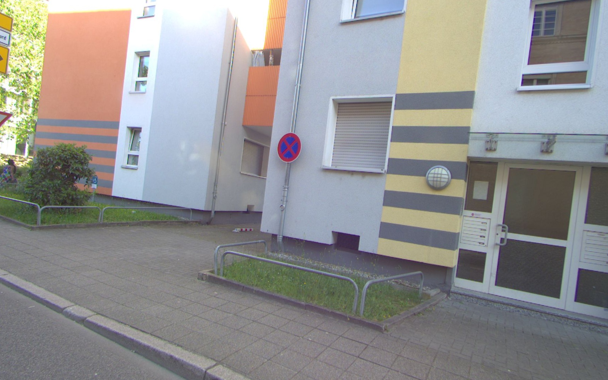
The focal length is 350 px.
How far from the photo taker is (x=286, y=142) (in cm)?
720

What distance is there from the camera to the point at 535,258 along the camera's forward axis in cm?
557

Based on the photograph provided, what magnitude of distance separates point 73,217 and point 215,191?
4323 millimetres

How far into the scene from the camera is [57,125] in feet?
49.6

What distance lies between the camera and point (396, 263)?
249 inches

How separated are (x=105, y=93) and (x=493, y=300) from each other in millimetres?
14899

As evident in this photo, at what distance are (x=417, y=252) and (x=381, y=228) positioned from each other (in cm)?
71

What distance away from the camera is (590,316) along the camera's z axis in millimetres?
5196

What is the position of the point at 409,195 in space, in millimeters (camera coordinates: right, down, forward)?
(1819, 95, 6152)

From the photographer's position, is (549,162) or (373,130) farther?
(373,130)

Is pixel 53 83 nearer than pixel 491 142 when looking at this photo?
No

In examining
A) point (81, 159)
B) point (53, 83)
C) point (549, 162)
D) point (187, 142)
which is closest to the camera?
point (549, 162)

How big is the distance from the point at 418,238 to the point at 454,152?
1488 millimetres

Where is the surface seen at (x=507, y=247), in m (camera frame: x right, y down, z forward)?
(3.25, 0.89, 5.72)

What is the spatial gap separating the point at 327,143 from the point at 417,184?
1.89 metres

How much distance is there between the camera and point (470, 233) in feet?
19.9

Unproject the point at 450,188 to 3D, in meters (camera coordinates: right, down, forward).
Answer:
(2.40, -0.02, 5.87)

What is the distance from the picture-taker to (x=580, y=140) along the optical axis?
5167 millimetres

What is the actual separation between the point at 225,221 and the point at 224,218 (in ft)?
0.41

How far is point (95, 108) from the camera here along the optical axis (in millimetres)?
14198

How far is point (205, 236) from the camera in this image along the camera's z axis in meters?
9.52

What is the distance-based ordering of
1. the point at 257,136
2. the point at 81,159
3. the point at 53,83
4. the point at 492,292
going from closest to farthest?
the point at 492,292 → the point at 81,159 → the point at 257,136 → the point at 53,83
